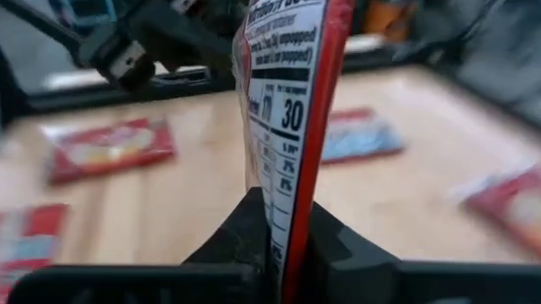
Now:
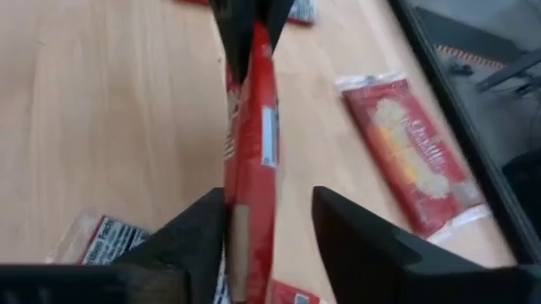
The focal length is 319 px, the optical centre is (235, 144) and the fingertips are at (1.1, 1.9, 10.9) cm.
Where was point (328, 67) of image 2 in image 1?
[436, 182]
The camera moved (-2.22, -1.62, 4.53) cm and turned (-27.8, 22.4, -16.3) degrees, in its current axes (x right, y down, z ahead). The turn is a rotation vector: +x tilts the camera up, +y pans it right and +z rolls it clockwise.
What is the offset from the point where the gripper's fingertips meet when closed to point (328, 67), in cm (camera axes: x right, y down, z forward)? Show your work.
Match in image 1: (436, 182)
Lens distortion: small
Corrected for the turn = (436, 182) rotated by (27.8, -22.4, 16.3) degrees = (298, 61)
Parallax in x = 298 - 328 = -30 px
Pixels from centre = 298 - 235 = 63 px
Depth = (focal length × move right - pixels from centre × move ahead) / parallax = (319 × (-2.22) - 63 × 4.53) / (-30) = (-708.18 - 285.39) / (-30) = -993.57 / (-30) = 33.1 cm
Right of the camera = (x - centre x) × depth / focal length = (328 - 235) × 33.1 / 319 = 9.6 cm
Down from the camera = (y - centre y) × depth / focal length = (67 - 144) × 33.1 / 319 = -8.0 cm
From the fingertips = (right, down, depth) - fingertips = (9.6, -8.0, 33.1) - (1.1, 1.9, 10.9) = (8.5, -9.9, 22.2) cm
Between the fingers? no
